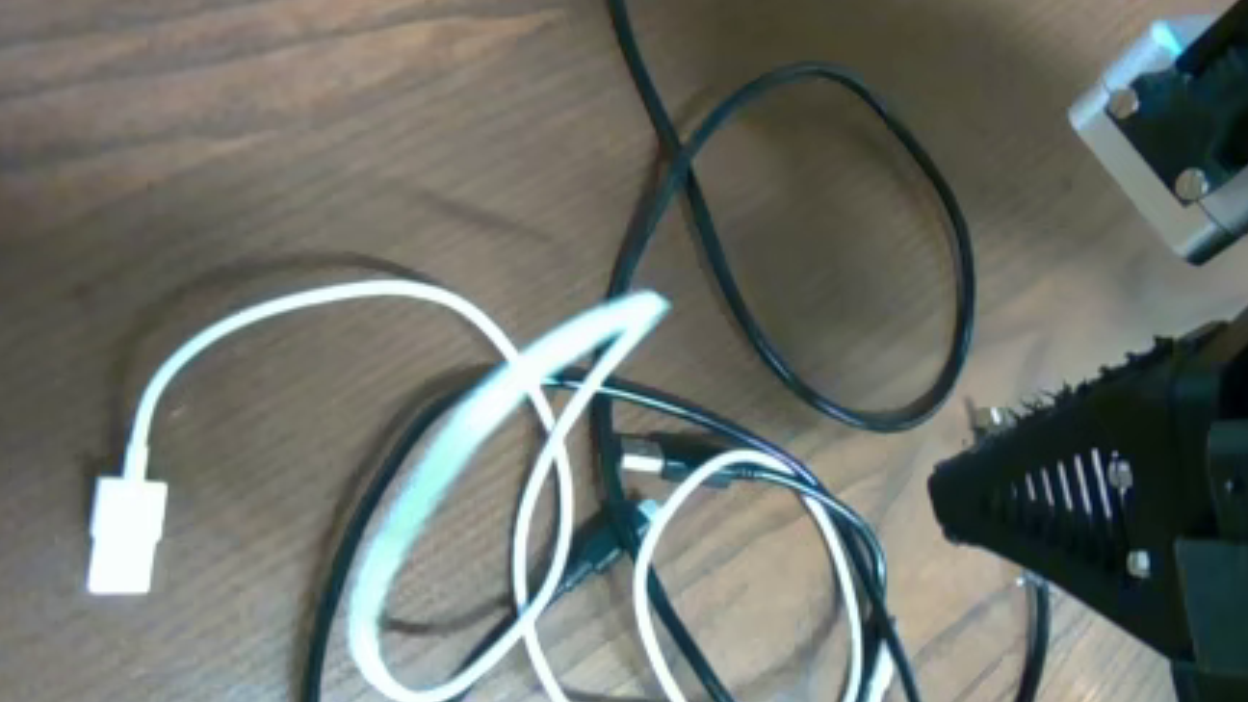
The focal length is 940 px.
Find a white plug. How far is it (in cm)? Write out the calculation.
Position in the image: (128, 498)
Edges: (116, 594), (133, 479)
Span in the image = √((133 - 116)² + (594 - 479)²) = 116 px
True span ≈ 2.7 cm
Distance from the camera = focal length × true span / span in the image = 940 × 2.7 / 116 = 21.9 cm
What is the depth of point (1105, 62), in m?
0.41
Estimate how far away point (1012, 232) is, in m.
0.37
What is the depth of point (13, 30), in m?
0.22
